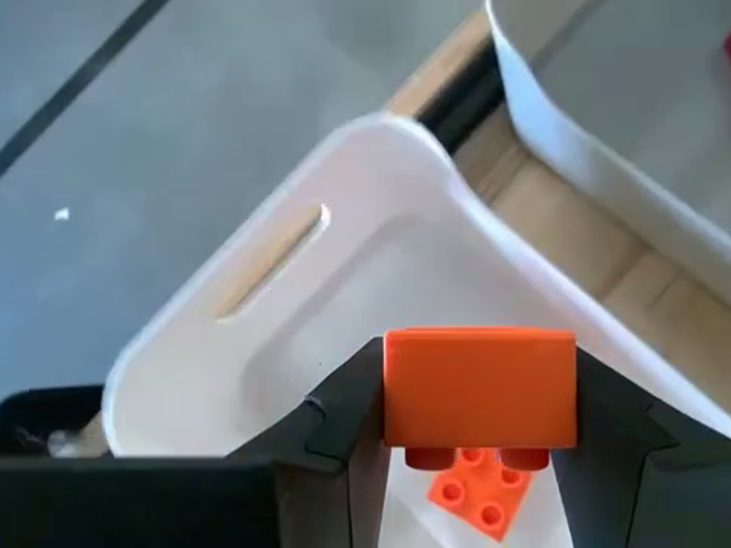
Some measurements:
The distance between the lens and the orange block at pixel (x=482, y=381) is three inches.
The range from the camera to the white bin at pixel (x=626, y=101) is nine inches.
